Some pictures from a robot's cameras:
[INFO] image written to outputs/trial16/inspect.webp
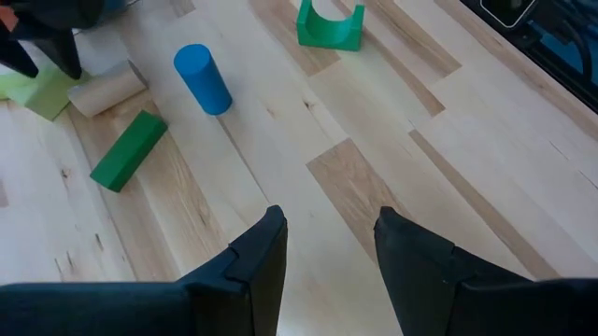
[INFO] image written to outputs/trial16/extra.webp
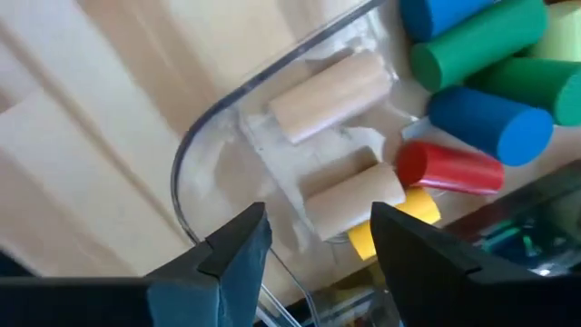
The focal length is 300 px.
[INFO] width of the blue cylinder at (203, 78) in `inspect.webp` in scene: 2.8 cm
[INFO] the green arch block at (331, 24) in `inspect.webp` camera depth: 29.7 cm
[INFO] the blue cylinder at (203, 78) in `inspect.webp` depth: 23.7 cm
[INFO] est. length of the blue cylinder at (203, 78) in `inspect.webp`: 6.5 cm
